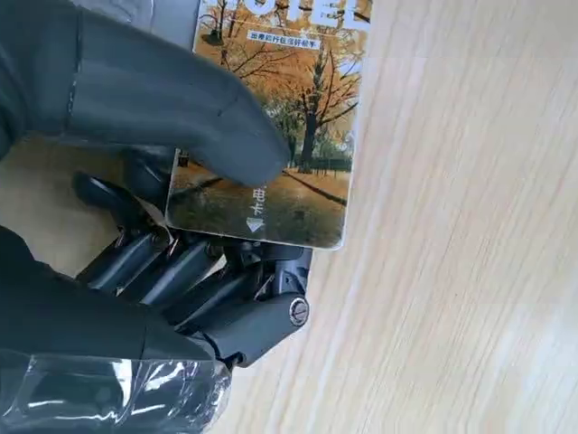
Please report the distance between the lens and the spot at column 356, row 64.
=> Close to 12 cm.
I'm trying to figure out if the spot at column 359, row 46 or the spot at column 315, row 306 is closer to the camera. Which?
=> Looks like the spot at column 359, row 46.
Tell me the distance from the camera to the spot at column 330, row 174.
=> It's 12 cm away.
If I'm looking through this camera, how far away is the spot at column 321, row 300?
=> It's about 18 cm away.
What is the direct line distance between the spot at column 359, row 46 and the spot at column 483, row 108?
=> Just about 9 cm.
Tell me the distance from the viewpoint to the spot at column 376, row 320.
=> Estimated at 19 cm.
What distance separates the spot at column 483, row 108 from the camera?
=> Its depth is about 18 cm.
